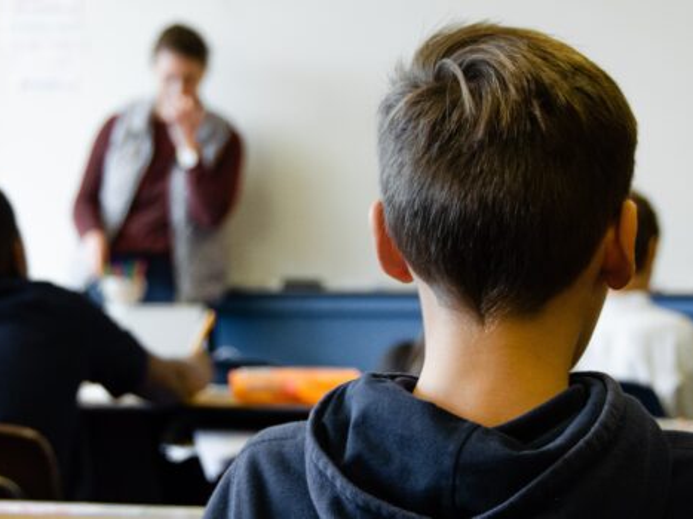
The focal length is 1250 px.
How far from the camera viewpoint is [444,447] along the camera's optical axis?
76cm

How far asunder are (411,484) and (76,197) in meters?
4.36

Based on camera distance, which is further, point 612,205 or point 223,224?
point 223,224

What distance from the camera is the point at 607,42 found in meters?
4.88

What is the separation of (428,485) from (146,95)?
14.8 ft

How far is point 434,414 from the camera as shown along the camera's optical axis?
771 mm

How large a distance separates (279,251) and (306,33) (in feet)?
2.91

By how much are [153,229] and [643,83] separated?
1993 mm

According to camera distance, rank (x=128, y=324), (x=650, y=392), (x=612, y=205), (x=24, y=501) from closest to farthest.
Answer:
(x=612, y=205) → (x=24, y=501) → (x=650, y=392) → (x=128, y=324)

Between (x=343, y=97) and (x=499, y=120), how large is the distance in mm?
4281

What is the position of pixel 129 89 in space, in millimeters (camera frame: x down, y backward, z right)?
(-701, -5137, -893)

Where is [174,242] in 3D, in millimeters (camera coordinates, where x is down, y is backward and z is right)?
(-68, -4968, -686)

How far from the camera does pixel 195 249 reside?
492 cm

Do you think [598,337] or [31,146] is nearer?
[598,337]

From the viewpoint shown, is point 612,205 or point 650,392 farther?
point 650,392

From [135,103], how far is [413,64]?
13.7 ft

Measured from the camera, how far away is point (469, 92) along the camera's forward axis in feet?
2.63

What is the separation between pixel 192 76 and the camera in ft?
15.5

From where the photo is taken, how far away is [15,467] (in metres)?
1.96

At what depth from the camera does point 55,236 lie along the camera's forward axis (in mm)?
5212

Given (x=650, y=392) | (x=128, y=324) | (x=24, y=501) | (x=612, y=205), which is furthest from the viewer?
(x=128, y=324)

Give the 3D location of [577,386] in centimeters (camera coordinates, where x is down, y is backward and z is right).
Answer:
(8, -79, 14)

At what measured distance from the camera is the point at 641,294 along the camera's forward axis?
2.74 m
